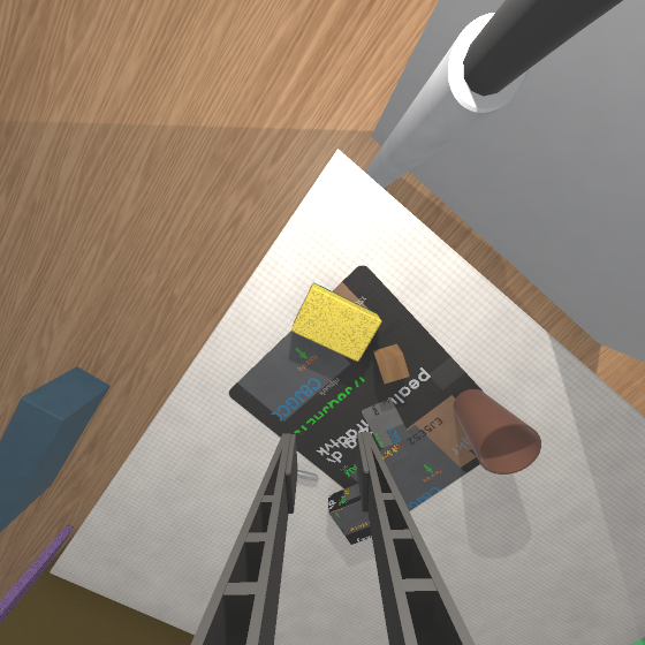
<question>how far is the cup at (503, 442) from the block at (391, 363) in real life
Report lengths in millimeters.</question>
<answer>Estimated: 206 millimeters.</answer>
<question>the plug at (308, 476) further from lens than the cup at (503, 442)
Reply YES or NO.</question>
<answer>YES</answer>
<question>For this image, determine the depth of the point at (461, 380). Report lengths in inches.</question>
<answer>Its depth is about 17.9 inches.</answer>
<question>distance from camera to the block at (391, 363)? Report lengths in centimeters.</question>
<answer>Looks like 40.6 centimeters.</answer>
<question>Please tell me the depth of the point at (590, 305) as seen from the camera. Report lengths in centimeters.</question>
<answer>That's 89.8 centimeters.</answer>
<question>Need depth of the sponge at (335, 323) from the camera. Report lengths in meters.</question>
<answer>The camera is 0.389 meters from the sponge at (335, 323).</answer>
